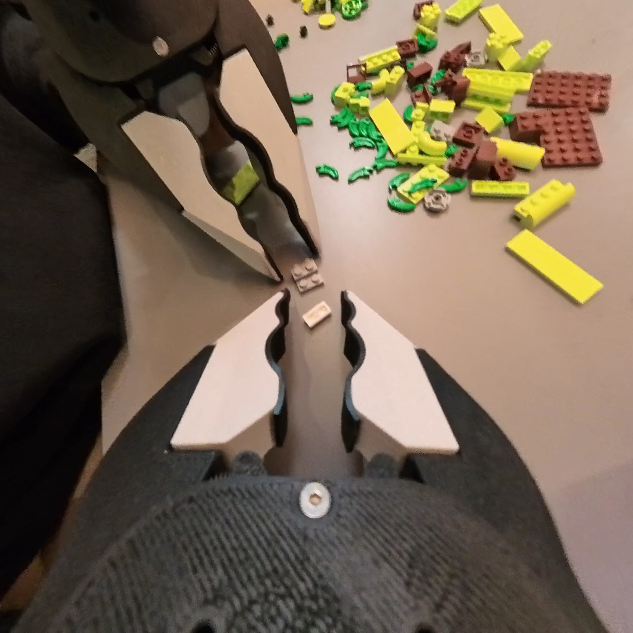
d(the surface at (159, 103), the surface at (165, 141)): 0.024 m
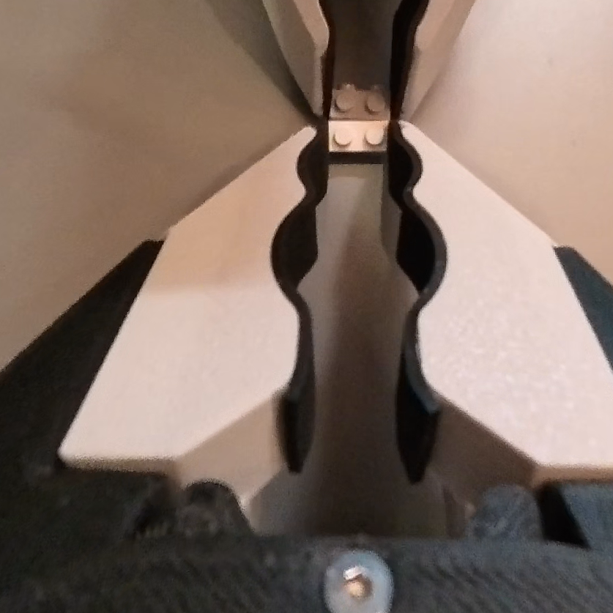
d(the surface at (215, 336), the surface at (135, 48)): 0.115 m
